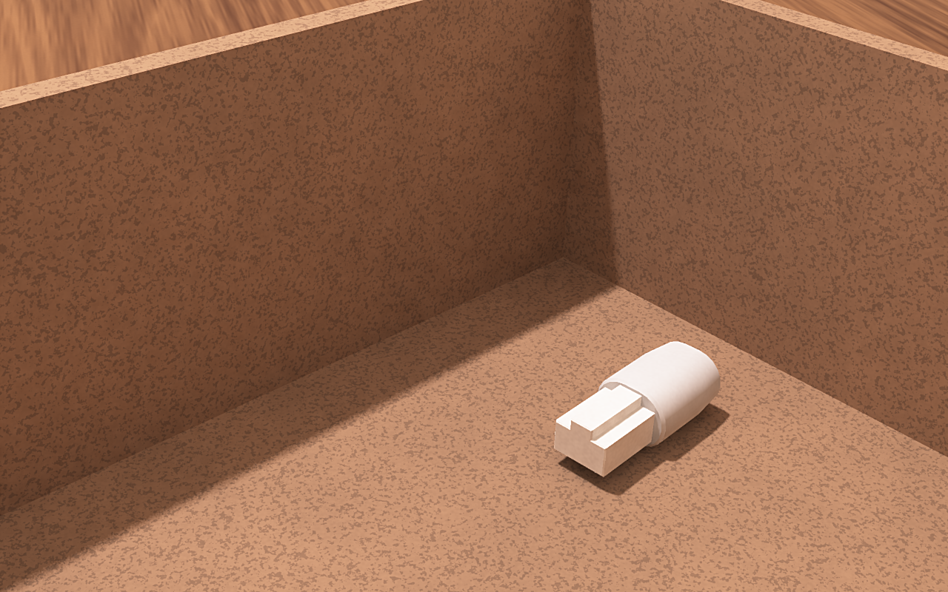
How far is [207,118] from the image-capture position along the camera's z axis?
210 millimetres

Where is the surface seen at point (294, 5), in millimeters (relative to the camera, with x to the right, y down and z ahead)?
(-67, -108, 462)

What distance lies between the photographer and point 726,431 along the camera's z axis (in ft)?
0.786

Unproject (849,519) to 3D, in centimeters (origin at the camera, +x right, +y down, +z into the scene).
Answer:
(6.6, 4.0, 21.9)

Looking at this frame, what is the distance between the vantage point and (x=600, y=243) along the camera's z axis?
0.286m

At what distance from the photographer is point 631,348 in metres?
0.264

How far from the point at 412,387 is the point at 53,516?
73mm

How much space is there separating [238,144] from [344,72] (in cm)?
2.5

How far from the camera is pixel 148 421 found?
0.228 m

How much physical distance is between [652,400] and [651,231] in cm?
5.6

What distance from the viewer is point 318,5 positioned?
46.3 cm

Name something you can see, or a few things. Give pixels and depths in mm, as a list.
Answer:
- plug (638,407): 229 mm

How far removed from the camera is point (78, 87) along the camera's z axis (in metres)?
0.191

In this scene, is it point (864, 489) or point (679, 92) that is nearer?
point (864, 489)

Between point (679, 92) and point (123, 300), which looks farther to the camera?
point (679, 92)

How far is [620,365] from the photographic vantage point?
10.16 inches

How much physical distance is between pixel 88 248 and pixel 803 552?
0.131m

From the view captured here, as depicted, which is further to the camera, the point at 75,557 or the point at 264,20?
the point at 264,20
